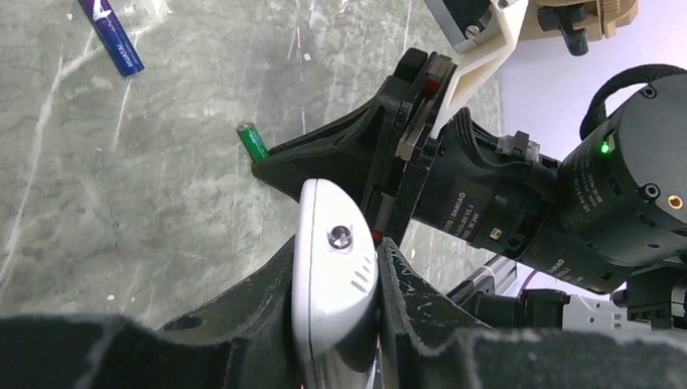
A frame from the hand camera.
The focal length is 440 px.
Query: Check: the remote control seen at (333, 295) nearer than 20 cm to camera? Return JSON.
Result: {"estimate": true}
